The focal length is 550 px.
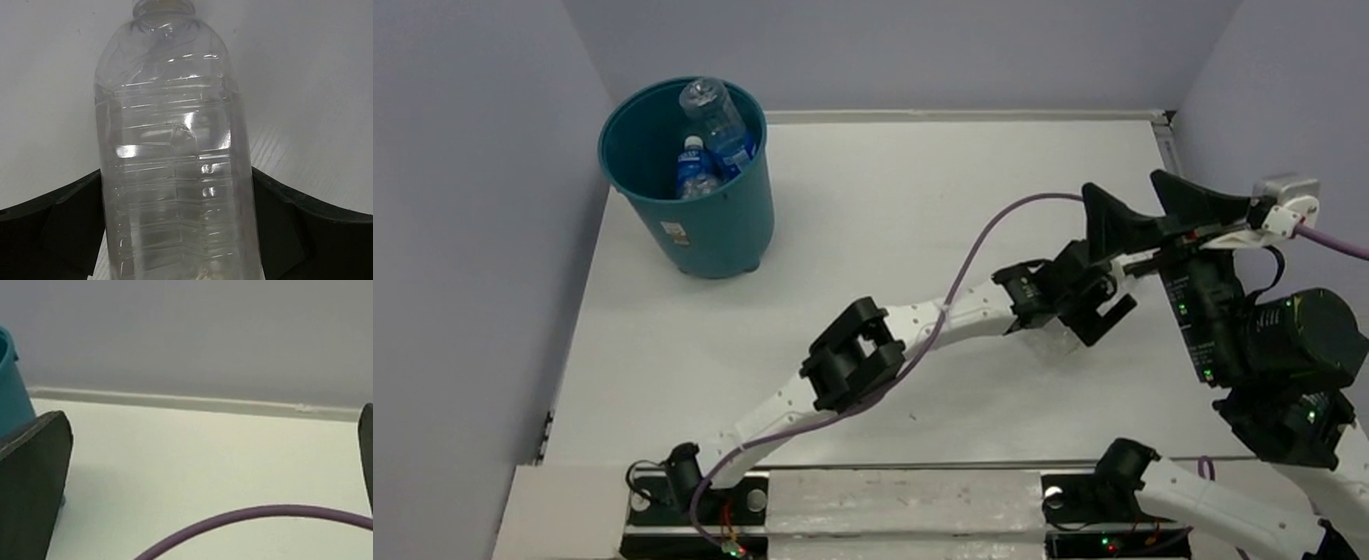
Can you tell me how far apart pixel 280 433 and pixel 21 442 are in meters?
0.746

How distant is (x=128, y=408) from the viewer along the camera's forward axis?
979 mm

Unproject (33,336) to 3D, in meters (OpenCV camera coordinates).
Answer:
(-0.284, -0.158, 1.039)

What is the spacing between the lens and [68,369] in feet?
3.490

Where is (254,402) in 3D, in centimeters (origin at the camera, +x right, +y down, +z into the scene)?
(11.4, -3.0, 91.4)

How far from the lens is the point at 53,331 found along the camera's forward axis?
1.012 m

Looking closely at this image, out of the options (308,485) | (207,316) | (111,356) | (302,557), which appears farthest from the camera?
(111,356)

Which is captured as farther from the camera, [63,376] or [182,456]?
[63,376]

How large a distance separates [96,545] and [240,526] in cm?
19.2

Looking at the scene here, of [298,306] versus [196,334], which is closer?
[298,306]

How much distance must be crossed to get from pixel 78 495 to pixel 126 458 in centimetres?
9.2

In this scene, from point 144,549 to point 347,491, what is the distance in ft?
0.898

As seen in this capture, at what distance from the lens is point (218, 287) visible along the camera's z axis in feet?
2.642

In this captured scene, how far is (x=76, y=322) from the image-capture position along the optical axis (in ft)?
3.187

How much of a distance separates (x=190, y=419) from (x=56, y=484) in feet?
2.547

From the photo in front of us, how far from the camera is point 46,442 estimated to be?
135 millimetres

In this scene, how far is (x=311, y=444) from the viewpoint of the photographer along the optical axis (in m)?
0.810

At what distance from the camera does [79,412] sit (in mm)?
1001

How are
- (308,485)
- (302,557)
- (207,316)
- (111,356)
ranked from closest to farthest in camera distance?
(302,557)
(308,485)
(207,316)
(111,356)

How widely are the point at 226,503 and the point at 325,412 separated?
0.740 ft

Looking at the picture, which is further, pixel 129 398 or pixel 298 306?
pixel 129 398

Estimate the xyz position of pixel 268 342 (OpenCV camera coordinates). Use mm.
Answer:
(127, -120, 842)

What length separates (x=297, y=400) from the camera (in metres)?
0.896
